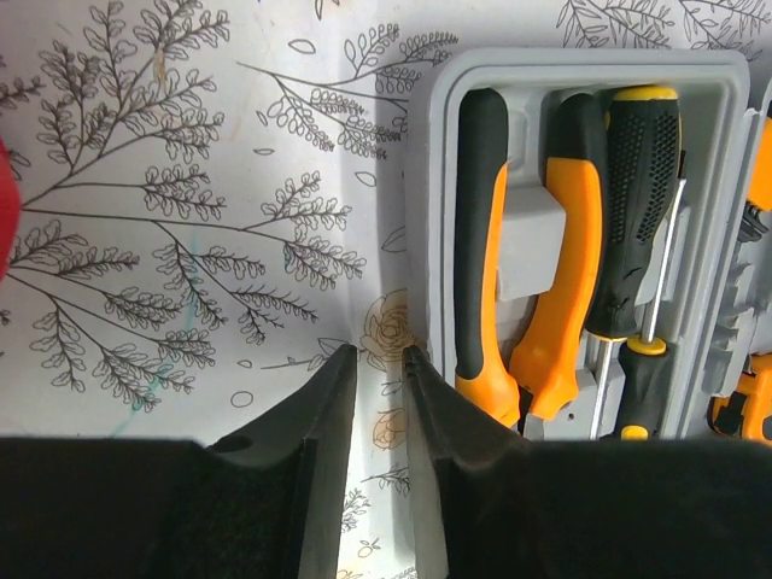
relative to the screwdriver located at [639, 181], is the pliers located at [483, 278] down or up in the photo
down

Which way should the gripper move sideways to line up with the screwdriver located at [639, 181], left or right?
right

Going by the picture alone, is the case located at [579, 68] up or down from the screwdriver located at [639, 181]? One word.
up

Is the claw currently positioned right of the pliers located at [483, 278]?
no

what side of the case located at [579, 68] is the gripper on, horizontally speaking, in this image?
left

